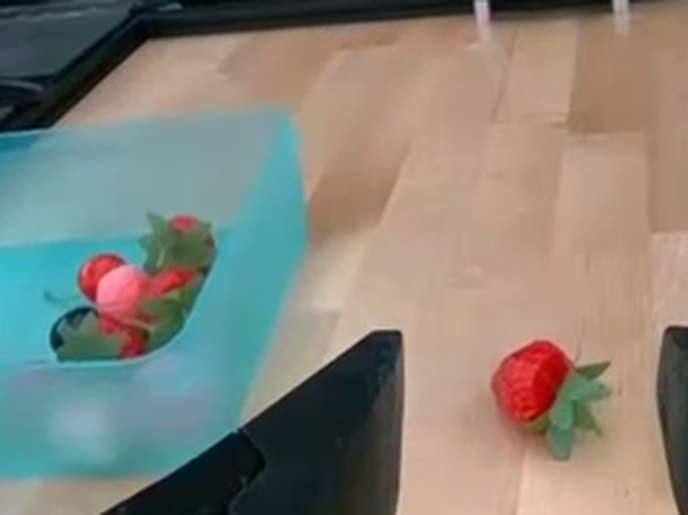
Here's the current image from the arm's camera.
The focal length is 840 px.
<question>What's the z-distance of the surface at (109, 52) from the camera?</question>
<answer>approx. 28.8 inches</answer>
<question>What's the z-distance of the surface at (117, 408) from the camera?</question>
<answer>approx. 12.6 inches</answer>
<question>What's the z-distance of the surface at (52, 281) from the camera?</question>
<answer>approx. 18.7 inches</answer>
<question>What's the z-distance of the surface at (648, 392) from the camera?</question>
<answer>approx. 12.3 inches</answer>
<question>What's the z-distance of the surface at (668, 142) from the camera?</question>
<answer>approx. 17.8 inches</answer>
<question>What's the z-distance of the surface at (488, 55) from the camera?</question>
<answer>approx. 23.5 inches</answer>
